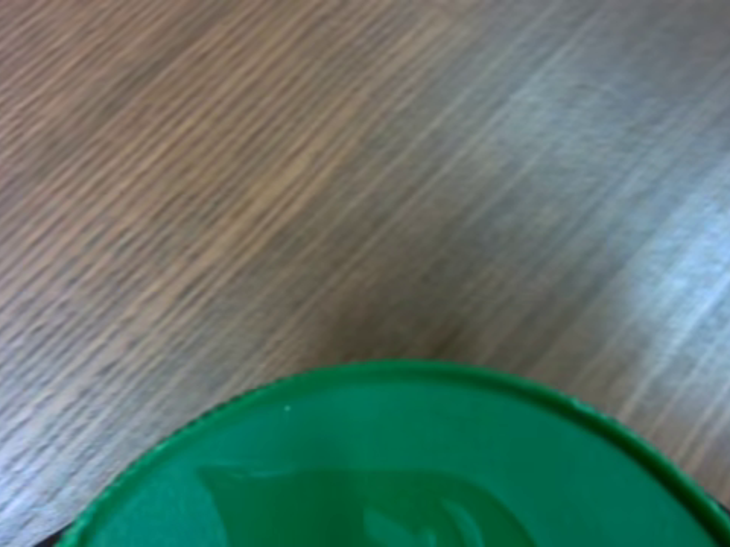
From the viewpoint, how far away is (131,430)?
0.14m

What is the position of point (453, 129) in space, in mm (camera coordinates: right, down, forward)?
(28, -44, 150)

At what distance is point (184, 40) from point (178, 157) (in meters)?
0.03

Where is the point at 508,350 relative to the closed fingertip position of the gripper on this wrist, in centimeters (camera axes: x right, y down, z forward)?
(3.6, -1.0, 5.5)

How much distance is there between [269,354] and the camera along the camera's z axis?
0.468 feet

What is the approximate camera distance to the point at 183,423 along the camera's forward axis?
0.14 metres

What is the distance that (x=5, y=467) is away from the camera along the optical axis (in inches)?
5.37

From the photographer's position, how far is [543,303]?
0.15 m

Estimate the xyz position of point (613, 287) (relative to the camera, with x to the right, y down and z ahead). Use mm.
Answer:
(81, 5, 154)

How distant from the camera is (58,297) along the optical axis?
139 mm

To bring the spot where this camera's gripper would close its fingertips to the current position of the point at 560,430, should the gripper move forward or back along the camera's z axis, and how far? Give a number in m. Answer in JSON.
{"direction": "back", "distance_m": 0.039}

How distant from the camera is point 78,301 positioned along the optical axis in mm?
139

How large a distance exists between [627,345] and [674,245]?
3.8 cm

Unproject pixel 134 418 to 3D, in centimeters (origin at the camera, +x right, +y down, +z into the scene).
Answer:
(-6.2, 3.9, 14.0)

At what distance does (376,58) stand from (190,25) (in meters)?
0.05

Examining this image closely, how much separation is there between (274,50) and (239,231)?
0.05 metres

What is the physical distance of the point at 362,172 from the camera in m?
0.15

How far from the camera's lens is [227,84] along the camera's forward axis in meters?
0.14

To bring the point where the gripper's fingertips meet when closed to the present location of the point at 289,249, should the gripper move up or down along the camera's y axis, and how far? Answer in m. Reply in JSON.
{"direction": "up", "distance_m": 0.041}

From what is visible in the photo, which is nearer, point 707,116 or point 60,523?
point 60,523

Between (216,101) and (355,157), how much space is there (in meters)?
0.04

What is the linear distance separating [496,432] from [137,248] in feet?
0.39

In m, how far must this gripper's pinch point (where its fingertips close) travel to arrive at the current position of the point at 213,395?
0.07
